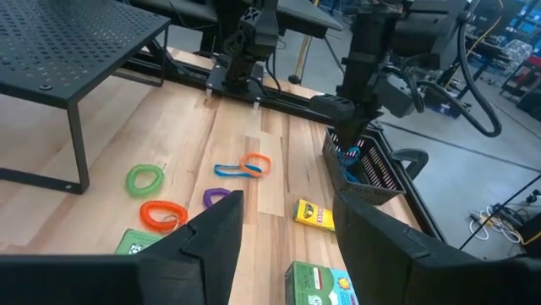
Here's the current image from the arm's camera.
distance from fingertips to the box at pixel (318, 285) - 233 mm.
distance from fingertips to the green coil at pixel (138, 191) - 300 mm.
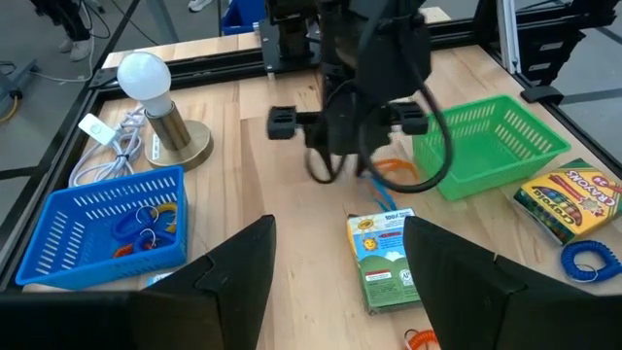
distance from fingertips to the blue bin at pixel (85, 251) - 389 mm.
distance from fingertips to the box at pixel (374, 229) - 233 mm.
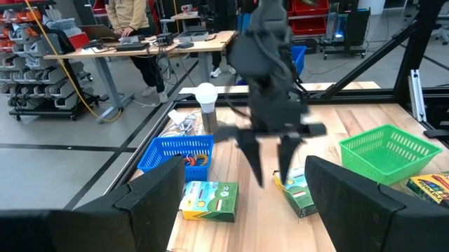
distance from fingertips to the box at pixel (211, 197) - 337 mm.
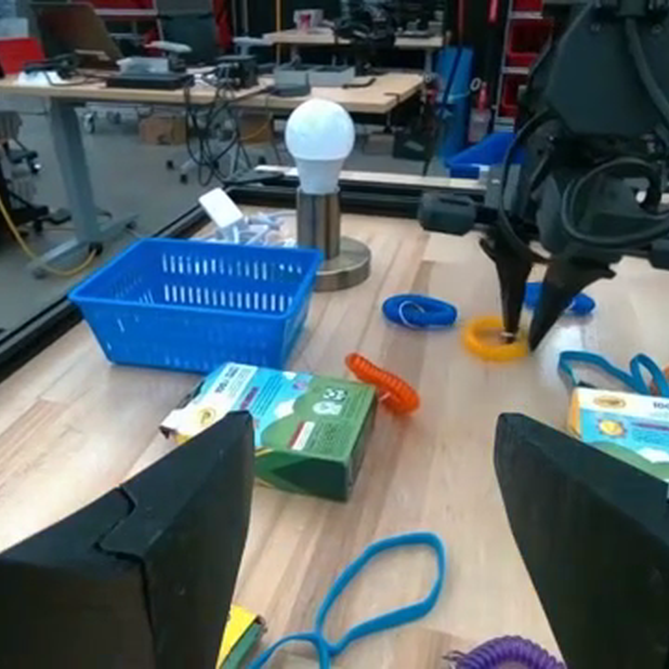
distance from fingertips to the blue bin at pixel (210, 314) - 280 mm.
